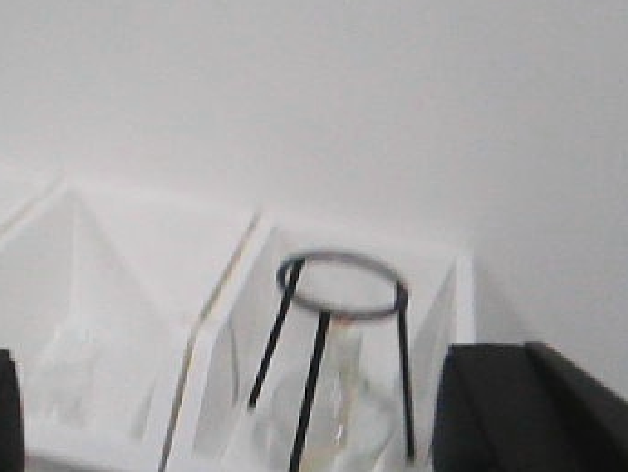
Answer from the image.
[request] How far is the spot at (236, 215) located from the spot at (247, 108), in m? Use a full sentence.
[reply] The distance of the spot at (236, 215) from the spot at (247, 108) is about 0.083 meters.
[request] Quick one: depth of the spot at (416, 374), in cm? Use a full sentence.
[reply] The spot at (416, 374) appears at a camera distance of 62.1 centimeters.
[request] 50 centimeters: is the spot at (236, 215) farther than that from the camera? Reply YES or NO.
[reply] YES.
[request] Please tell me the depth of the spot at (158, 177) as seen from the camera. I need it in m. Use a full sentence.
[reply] From where the picture was taken, the spot at (158, 177) is about 0.673 meters away.
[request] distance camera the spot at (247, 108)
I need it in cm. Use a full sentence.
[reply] The z-distance from the camera to the spot at (247, 108) is 64.2 centimeters.
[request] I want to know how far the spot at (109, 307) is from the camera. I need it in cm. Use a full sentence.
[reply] The spot at (109, 307) lies at roughly 69.8 centimeters from the camera.
